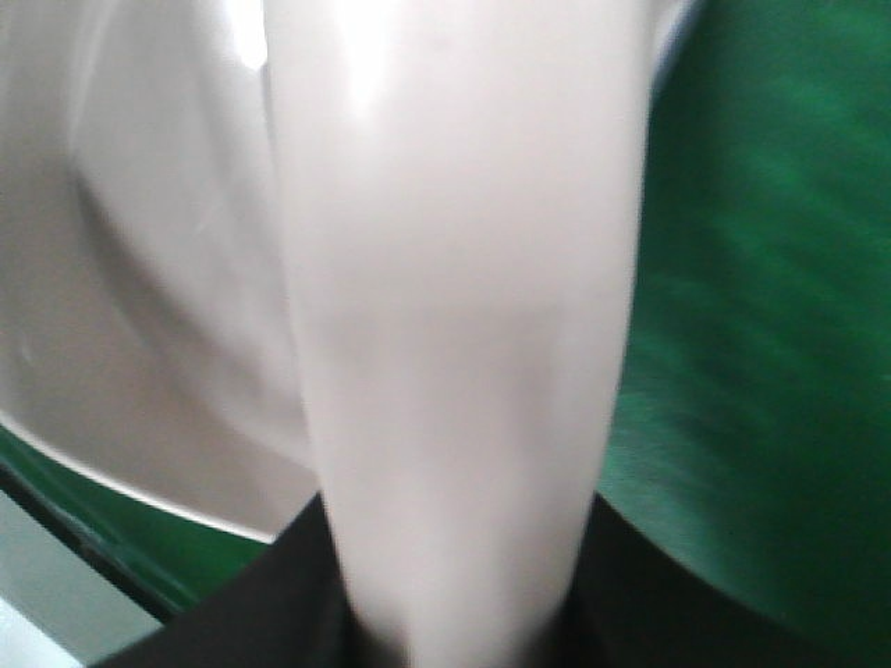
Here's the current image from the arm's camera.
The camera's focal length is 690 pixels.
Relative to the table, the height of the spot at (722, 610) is 131 mm.
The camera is 196 mm above the table.
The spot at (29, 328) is 37 mm above the table.
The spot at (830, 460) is 0 mm above the table.
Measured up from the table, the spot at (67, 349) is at 29 mm.
